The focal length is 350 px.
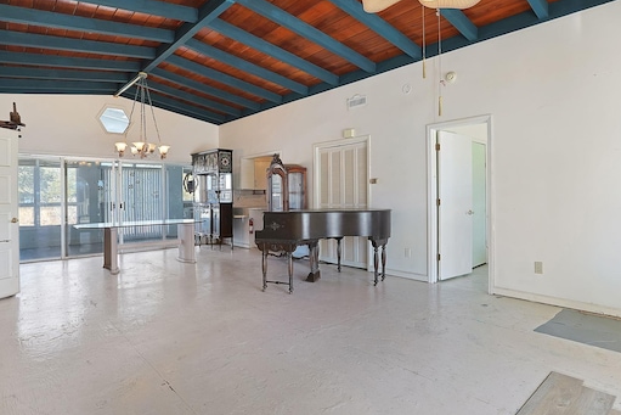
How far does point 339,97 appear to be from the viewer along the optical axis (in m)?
5.63

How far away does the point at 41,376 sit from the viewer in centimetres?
247

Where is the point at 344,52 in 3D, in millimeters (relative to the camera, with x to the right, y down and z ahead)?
(470, -2081, 4652)

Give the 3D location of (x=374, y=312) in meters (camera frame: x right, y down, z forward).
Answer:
(0.65, 1.04, 3.49)

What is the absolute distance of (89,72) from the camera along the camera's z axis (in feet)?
21.2

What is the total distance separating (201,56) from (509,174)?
494 cm

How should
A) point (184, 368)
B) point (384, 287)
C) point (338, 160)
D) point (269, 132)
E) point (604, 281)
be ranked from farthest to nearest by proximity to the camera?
1. point (269, 132)
2. point (338, 160)
3. point (384, 287)
4. point (604, 281)
5. point (184, 368)

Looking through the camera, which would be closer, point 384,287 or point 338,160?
point 384,287

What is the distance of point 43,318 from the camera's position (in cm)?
365

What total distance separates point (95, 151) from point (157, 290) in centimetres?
438

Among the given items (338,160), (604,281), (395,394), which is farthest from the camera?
(338,160)

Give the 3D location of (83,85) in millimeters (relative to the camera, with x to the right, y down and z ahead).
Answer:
(-4292, -2324, 7032)

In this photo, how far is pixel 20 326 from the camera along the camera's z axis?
135 inches

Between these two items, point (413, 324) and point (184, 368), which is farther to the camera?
point (413, 324)

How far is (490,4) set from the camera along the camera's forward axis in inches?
135

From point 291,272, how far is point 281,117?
146 inches

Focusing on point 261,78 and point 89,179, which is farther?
point 89,179

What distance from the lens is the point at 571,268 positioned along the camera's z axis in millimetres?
3306

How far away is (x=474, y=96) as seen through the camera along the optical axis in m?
3.95

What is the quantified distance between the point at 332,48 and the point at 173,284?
3.76m

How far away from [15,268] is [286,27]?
14.0 feet

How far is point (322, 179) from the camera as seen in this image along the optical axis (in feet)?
20.0

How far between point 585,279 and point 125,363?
159 inches
